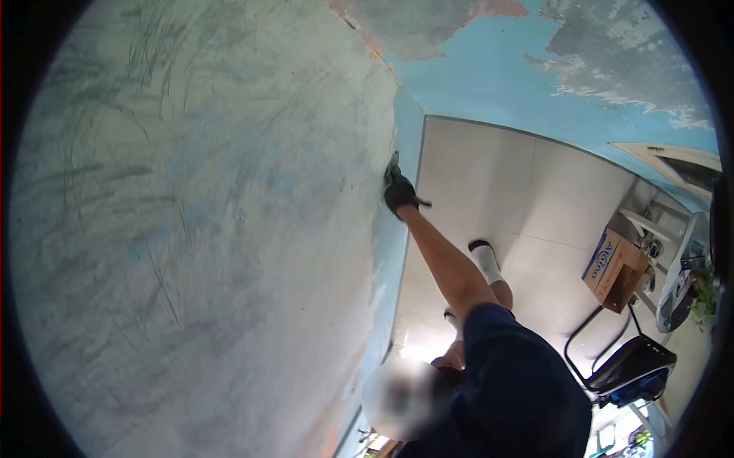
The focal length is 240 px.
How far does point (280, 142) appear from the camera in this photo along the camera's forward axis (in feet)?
0.69

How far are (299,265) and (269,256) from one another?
0.224 feet

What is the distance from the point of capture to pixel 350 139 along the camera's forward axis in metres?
0.35

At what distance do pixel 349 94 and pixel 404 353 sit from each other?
1757 mm

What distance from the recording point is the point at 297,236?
0.929ft

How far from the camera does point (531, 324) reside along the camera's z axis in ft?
3.94

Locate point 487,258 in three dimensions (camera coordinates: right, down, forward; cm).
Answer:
(62.4, 13.7, 112.0)

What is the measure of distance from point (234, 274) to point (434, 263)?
366 mm

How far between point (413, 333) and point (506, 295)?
3.223ft

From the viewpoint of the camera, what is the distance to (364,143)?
41.1 cm

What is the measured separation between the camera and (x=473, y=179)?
1.02 metres

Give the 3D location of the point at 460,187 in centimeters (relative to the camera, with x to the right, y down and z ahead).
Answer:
(44.3, -21.5, 107.1)

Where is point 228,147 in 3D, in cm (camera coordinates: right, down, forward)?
(-11.1, -6.8, 15.4)

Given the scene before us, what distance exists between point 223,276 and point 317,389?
42.1 centimetres

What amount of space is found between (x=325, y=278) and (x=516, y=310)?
53.41 inches

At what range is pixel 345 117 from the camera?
0.32 meters

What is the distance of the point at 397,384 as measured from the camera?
5.304ft

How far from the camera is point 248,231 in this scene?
200 millimetres
